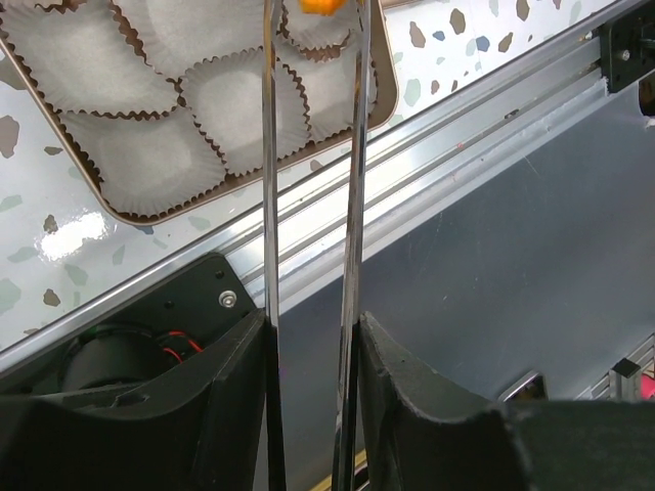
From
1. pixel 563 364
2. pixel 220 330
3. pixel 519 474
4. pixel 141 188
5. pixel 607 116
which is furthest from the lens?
pixel 563 364

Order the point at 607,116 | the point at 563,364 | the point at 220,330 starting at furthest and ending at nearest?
the point at 563,364, the point at 607,116, the point at 220,330

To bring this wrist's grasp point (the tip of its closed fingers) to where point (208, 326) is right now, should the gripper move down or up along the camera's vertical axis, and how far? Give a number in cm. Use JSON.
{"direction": "down", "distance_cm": 3.5}

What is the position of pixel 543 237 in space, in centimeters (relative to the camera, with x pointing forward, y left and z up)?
(44.2, -23.4, 1.2)

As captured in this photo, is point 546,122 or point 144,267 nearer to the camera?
point 144,267

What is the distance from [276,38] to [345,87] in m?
0.057

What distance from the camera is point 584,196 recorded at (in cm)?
45.0

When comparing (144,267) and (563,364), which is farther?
(563,364)

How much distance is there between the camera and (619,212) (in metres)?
0.492

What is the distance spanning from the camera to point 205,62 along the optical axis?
24.7cm

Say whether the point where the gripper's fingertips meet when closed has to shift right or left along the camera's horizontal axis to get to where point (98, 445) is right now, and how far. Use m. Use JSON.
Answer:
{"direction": "left", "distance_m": 0.018}

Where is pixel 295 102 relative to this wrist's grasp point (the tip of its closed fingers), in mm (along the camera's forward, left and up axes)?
(106, 17, 118)

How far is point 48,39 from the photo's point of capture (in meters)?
0.212

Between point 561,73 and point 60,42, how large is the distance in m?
0.406

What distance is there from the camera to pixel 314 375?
1.195 ft

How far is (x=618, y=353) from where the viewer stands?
619 millimetres

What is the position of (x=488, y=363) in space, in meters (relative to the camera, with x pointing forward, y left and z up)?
(0.475, -0.185, -0.137)

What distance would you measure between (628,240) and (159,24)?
1.924ft

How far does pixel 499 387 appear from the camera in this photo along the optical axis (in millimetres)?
503

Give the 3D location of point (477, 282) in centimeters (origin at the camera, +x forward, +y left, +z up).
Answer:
(41.9, -15.1, -3.6)

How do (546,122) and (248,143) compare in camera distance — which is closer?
(248,143)

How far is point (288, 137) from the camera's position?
0.262m

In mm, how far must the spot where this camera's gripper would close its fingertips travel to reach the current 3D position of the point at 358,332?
31

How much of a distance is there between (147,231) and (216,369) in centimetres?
20.8

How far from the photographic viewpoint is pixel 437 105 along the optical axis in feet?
1.093

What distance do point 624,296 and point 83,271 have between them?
0.662 meters

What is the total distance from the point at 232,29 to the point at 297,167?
98 mm
